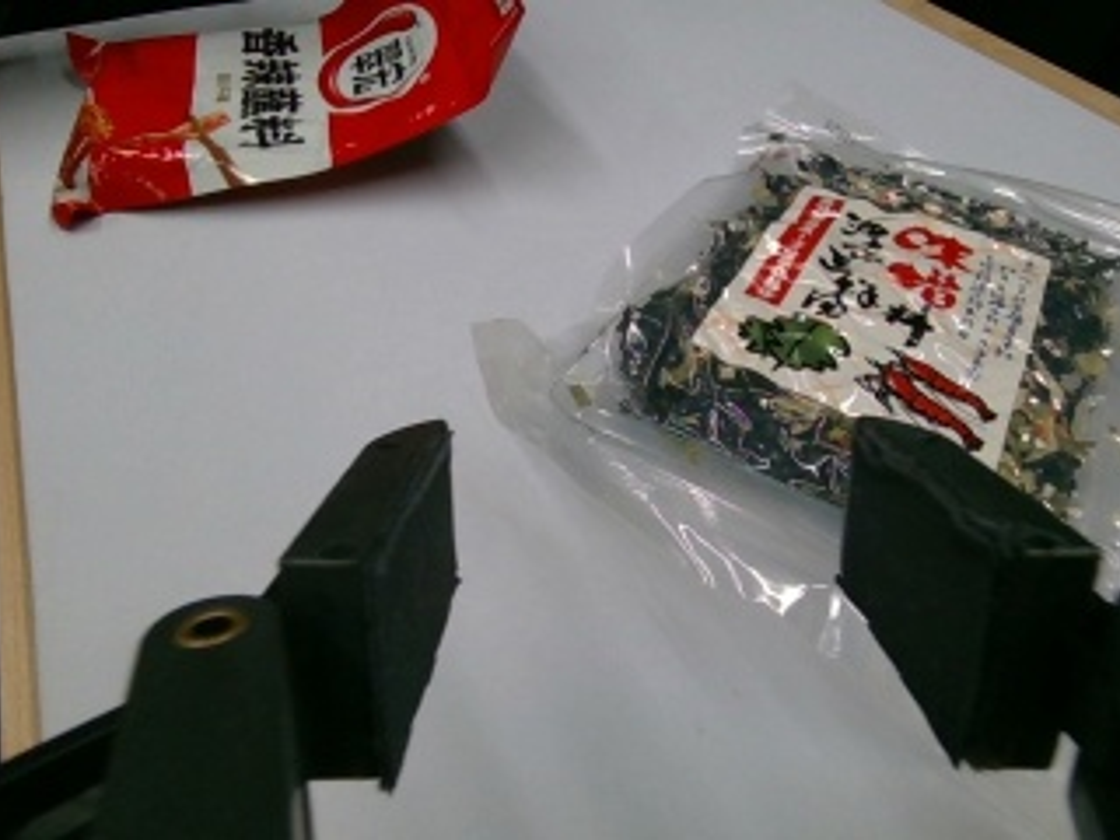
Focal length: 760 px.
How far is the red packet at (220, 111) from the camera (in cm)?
33.8
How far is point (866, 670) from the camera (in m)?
0.196
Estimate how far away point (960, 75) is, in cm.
42.2
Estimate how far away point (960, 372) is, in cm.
24.7
